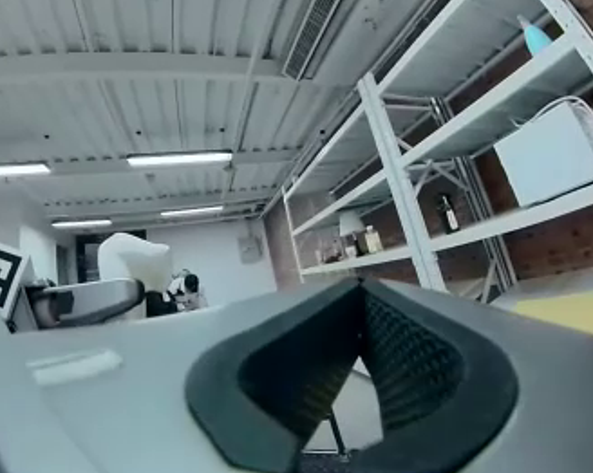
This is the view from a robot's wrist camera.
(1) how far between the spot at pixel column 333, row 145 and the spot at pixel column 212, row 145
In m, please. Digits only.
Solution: 2.35
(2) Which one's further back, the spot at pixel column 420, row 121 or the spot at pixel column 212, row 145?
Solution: spot at pixel column 212, row 145
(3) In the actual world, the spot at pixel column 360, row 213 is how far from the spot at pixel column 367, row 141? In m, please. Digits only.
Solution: 0.70
